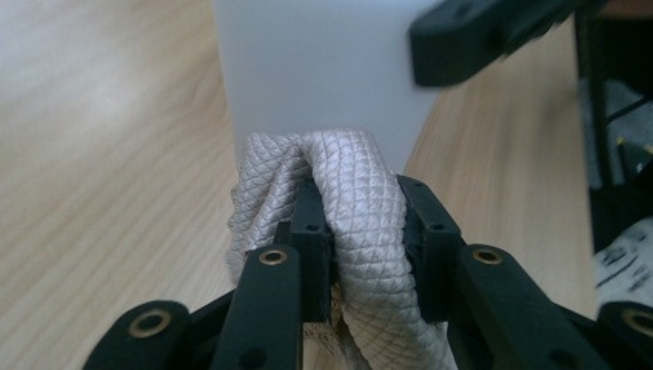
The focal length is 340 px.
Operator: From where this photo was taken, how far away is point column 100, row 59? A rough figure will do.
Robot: Depth: 23 centimeters.
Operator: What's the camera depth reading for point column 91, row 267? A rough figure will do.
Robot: I'd say 15 centimeters.
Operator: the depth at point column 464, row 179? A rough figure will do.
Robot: Roughly 20 centimeters.
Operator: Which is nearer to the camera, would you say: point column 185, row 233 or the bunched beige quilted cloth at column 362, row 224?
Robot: Pretty sure it's the bunched beige quilted cloth at column 362, row 224.
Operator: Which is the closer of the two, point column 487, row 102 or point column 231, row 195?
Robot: Point column 231, row 195 is in front.
